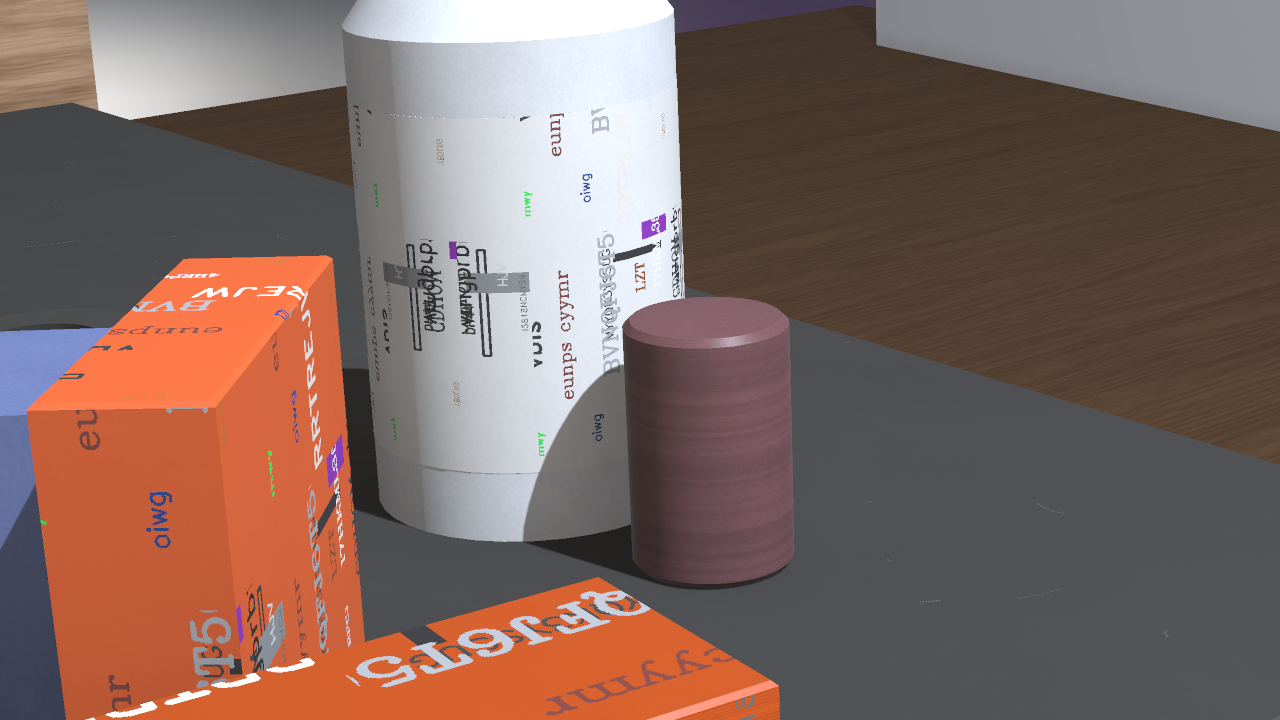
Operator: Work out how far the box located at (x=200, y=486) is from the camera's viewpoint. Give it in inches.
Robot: 12.1 inches.
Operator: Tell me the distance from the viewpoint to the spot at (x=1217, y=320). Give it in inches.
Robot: 130.4 inches.
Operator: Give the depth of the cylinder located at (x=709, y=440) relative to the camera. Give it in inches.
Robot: 16.4 inches.
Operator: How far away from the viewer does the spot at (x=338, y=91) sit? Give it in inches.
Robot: 217.6 inches.
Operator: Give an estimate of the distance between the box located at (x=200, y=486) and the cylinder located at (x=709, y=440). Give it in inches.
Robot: 5.2 inches.
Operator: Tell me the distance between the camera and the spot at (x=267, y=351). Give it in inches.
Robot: 13.2 inches.
